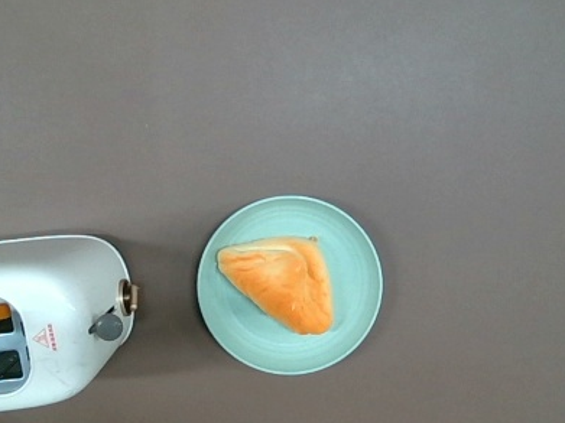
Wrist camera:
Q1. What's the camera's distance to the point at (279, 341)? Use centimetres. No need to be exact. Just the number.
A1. 62

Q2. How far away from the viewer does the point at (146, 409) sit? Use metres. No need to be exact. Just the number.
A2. 0.64

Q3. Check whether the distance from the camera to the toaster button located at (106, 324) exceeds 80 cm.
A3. No.

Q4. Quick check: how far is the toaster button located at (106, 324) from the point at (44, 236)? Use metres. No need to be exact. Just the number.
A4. 0.19

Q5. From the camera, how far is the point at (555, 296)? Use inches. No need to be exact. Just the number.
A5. 25

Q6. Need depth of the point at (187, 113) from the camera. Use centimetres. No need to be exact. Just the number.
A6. 60

